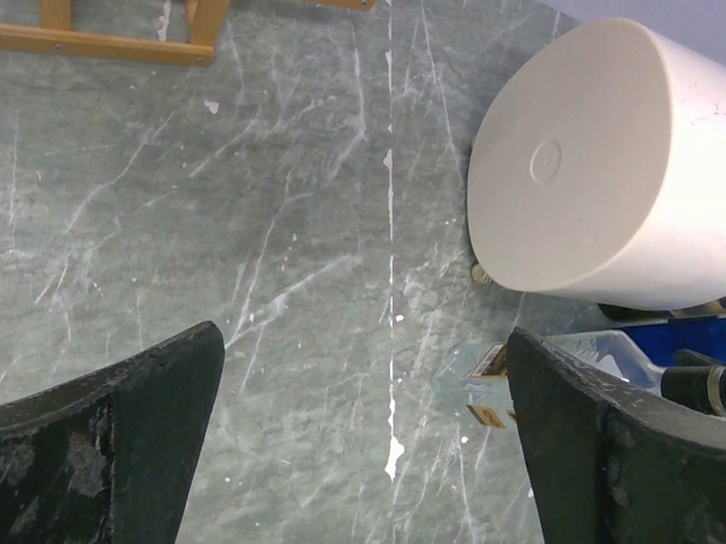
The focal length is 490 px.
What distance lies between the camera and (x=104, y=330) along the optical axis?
14.68 inches

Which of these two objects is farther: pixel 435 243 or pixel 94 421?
pixel 435 243

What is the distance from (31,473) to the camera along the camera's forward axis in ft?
0.23

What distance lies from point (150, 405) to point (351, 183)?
400mm

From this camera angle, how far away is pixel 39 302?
358mm

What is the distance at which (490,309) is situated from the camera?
535mm

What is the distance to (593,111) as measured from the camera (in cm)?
37.9

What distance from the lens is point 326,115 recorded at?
487 millimetres

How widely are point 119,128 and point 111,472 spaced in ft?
1.24

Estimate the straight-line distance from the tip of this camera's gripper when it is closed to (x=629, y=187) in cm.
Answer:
28.0

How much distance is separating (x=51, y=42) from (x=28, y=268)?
172 millimetres

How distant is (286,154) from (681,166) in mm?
321

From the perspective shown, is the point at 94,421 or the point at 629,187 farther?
the point at 629,187

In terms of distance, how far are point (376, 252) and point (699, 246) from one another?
0.895 feet

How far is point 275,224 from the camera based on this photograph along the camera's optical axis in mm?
444

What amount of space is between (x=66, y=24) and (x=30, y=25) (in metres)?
0.04

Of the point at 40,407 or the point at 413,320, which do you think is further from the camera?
the point at 413,320

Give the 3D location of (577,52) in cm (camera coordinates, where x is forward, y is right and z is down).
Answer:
(40.3, 18.1, -18.5)

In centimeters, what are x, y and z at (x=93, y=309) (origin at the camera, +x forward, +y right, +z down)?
(37.2, -20.1, 2.8)

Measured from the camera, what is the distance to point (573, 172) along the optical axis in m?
0.39

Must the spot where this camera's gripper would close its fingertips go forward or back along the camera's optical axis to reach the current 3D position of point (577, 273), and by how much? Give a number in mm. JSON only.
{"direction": "forward", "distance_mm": 224}

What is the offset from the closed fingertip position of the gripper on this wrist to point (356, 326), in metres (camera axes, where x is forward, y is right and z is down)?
(0.313, -0.006, 0.033)

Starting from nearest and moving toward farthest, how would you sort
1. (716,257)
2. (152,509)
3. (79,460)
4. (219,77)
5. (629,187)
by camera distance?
(79,460) → (152,509) → (629,187) → (716,257) → (219,77)

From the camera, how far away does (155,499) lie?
4.25 inches

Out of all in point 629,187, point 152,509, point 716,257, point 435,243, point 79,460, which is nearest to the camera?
point 79,460

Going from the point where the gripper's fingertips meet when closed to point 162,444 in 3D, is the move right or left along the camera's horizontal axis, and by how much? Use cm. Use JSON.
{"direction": "left", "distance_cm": 4.5}

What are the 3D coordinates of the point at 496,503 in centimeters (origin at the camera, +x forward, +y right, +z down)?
(49.5, 13.8, 23.9)
